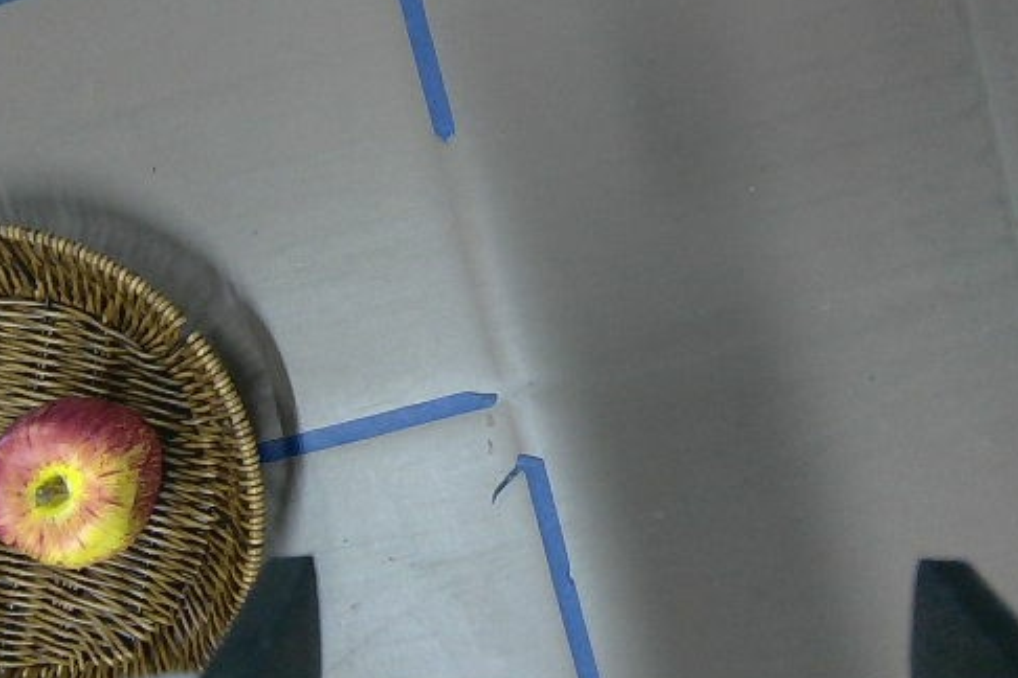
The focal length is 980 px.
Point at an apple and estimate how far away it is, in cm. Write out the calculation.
Pixel: (70, 486)
Edges: (34, 558), (108, 403)
Apparent size = √((108 − 34)² + (558 − 403)²) = 172 px
Physical size ≈ 6.6 cm
Depth = focal length × physical size ÷ apparent size = 980 × 6.6 ÷ 172 = 37.6 cm
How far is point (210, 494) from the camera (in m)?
0.451
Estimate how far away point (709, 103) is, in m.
0.436
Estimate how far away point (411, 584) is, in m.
0.459
